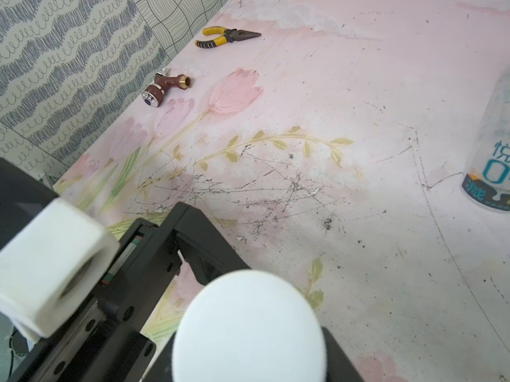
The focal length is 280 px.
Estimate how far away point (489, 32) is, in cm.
37.0
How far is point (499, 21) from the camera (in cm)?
37.2
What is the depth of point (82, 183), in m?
0.566
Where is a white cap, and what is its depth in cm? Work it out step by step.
Location: (250, 346)
Opposite edges: (172, 354), (325, 354)
Size in pixels = 325 − 172 = 153 px
Actual size ≈ 3.8 cm
Depth = focal length × actual size / size in pixels = 280 × 3.8 / 153 = 7.0 cm
